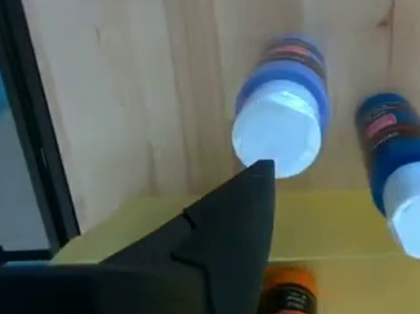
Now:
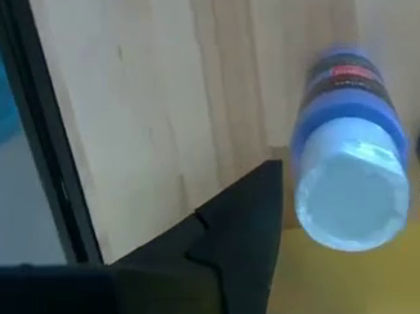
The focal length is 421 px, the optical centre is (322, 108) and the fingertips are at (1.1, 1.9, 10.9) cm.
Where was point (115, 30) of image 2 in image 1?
[94, 12]
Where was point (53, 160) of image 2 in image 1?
[34, 127]
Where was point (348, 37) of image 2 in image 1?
[296, 26]
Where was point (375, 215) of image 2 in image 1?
[293, 150]
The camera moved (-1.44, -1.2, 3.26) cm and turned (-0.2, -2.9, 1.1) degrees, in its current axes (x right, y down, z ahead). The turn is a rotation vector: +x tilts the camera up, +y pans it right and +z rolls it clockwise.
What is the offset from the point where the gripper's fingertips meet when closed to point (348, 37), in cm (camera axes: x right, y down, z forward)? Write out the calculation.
Match in image 1: (296, 26)
Lens distortion: small
Corrected for the turn = (296, 26) rotated by (0.2, 2.9, -1.1) degrees = (316, 25)
Shift in x = 316 - 348 = -32 px
Pixels from centre = 316 - 322 = -6 px
Depth = (focal length · move right - pixels from centre · move ahead) / shift = (421 · (-1.44) - (-6) · 3.26) / (-32) = (-606.24 - (-19.56)) / (-32) = -586.68 / (-32) = 18.3 cm
Right of the camera = (x - centre x) · depth / focal length = (348 - 322) · 18.3 / 421 = 1.1 cm
Down from the camera = (y - centre y) · depth / focal length = (37 - 108) · 18.3 / 421 = -3.1 cm
From the fingertips = (right, down, depth) - fingertips = (1.1, -3.1, 18.3) - (1.1, 1.9, 10.9) = (0.0, -5.0, 7.4) cm
Between the fingers? no
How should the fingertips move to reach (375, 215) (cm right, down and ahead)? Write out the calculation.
Match in image 1: (293, 150)
Lens distortion: small
Corrected for the turn = (293, 150) rotated by (0.2, 2.9, -1.1) degrees = (315, 149)
Shift in y = 149 - 215 = -66 px
Pixels from centre = 149 - 108 = 41 px
Depth = (focal length · move down - pixels from centre · move ahead) / shift = (421 · (-1.2) - 41 · 3.26) / (-66) = (-505.2 - 133.66) / (-66) = -638.86 / (-66) = 9.7 cm
Right of the camera = (x - centre x) · depth / focal length = (375 - 322) · 9.7 / 421 = 1.2 cm
Down from the camera = (y - centre y) · depth / focal length = (215 - 108) · 9.7 / 421 = 2.5 cm
From the fingertips = (right, down, depth) - fingertips = (1.2, 2.5, 9.7) - (1.1, 1.9, 10.9) = (0.1, 0.6, -1.2) cm
Between the fingers? yes
